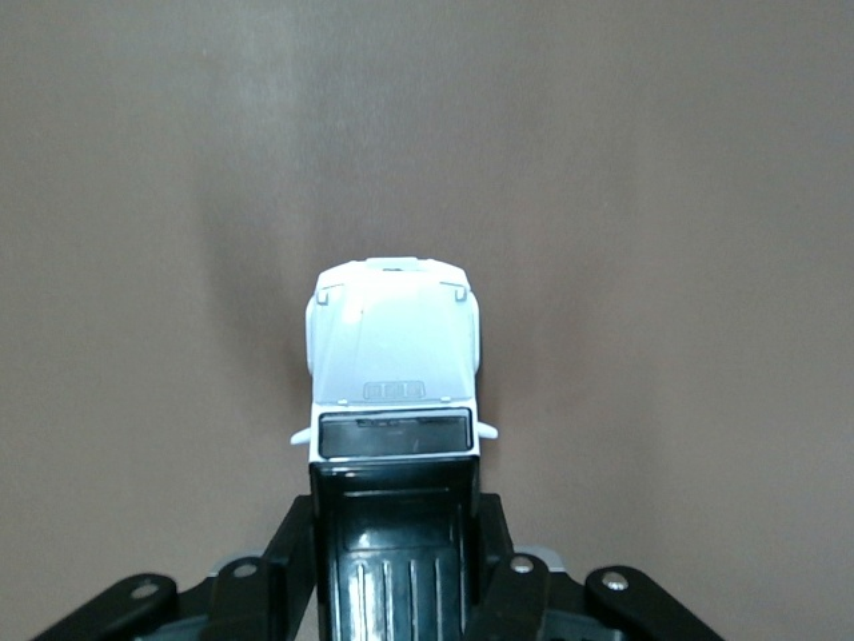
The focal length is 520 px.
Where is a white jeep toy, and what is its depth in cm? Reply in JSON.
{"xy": [392, 361], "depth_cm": 14.6}
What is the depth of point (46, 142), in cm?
16.2
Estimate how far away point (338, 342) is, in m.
0.15
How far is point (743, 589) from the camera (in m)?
0.19
